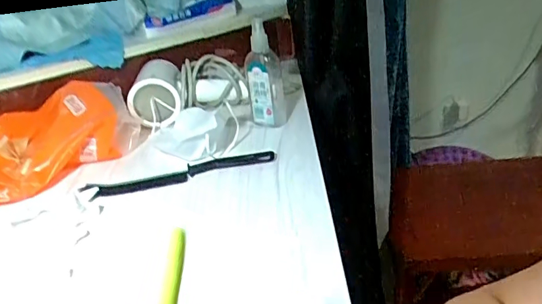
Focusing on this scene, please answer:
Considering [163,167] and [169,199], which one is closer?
[169,199]

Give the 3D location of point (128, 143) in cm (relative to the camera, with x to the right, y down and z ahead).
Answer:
(-19.3, -1.1, 63.6)

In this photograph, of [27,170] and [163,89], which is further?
[163,89]

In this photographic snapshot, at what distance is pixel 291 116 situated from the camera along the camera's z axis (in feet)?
2.18

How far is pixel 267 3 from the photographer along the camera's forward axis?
0.88 meters

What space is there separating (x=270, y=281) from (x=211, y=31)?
511 millimetres

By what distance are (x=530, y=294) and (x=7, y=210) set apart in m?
0.51

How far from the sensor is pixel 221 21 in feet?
3.00

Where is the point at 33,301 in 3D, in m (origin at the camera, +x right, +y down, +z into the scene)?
(-0.202, 0.127, 0.399)

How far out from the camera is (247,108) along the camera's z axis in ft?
2.37

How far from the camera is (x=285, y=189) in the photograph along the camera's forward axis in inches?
19.88

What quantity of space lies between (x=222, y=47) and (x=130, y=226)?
0.43m

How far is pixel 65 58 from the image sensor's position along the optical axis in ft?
2.40

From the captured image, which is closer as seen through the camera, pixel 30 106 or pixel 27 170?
pixel 27 170

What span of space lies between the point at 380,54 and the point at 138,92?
0.36m

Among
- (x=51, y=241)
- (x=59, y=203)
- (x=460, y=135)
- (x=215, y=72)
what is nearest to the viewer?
(x=51, y=241)

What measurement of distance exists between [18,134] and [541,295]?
63.6 centimetres

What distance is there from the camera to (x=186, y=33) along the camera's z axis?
87.2cm

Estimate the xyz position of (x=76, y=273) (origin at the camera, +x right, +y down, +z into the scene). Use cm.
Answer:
(-17.4, 10.9, 42.2)

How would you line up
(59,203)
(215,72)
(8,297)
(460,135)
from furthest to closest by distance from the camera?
(460,135)
(215,72)
(59,203)
(8,297)

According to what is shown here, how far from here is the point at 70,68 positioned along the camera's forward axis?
2.433ft

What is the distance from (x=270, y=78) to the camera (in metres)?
0.63

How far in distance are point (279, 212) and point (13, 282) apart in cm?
25.2
